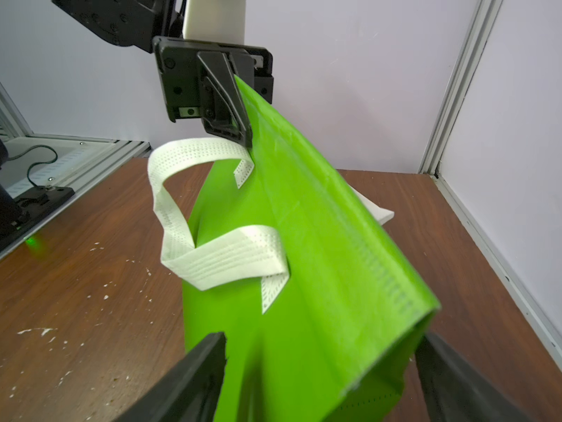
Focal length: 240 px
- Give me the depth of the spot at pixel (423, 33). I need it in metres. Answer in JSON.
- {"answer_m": 0.448}
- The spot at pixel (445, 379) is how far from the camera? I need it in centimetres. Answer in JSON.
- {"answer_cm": 6.4}
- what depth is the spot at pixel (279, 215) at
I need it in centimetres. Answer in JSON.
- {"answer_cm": 11.8}
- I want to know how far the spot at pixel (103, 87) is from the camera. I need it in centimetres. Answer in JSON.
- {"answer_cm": 61.7}
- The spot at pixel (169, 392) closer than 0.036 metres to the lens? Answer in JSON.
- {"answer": false}
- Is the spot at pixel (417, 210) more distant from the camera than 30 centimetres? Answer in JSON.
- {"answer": true}
